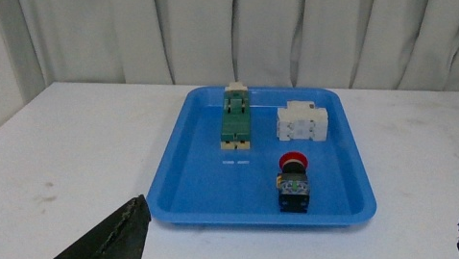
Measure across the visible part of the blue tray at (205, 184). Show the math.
Actual span ≈ 25.9 cm
Edges: (163, 155), (359, 157)
Span in the image = sqrt((359 - 163)^2 + (157 - 155)^2) = 196 px
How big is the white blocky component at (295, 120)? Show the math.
Actual span ≈ 7.5 cm
Edges: (278, 120), (327, 121)
Span in the image = sqrt((327 - 278)^2 + (121 - 120)^2) = 49 px
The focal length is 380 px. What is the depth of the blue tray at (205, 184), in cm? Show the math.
Distance from the camera = focal length * actual span / span in the image = 380 * 25.9 / 196 = 50.2 cm
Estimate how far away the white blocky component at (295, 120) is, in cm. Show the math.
Distance from the camera = focal length * actual span / span in the image = 380 * 7.5 / 49 = 58.2 cm
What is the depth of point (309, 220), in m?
0.41
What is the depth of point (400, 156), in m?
0.57
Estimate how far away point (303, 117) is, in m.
0.58
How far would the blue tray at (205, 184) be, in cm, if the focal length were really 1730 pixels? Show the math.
Distance from the camera = focal length * actual span / span in the image = 1730 * 25.9 / 196 = 228.6 cm
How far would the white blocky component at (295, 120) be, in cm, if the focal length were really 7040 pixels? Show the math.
Distance from the camera = focal length * actual span / span in the image = 7040 * 7.5 / 49 = 1077.6 cm
